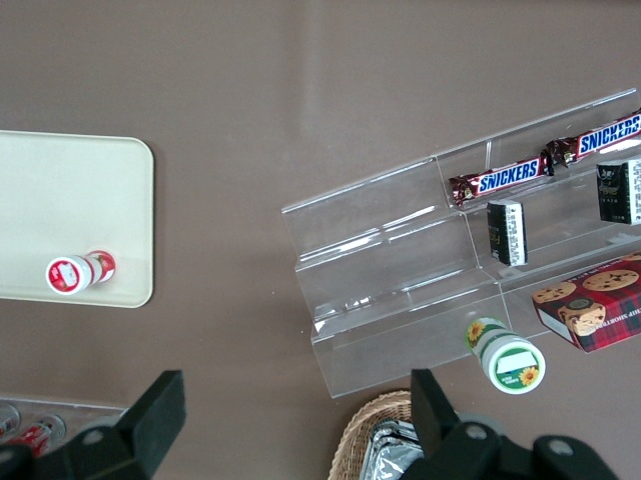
Depth to point (374,268), please. [cm] 59.3
Any idea how far point (298,138) is from point (374,268)? [cm] 22.1
Tell me the distance from the viewpoint to point (445,423). [cm] 10.6
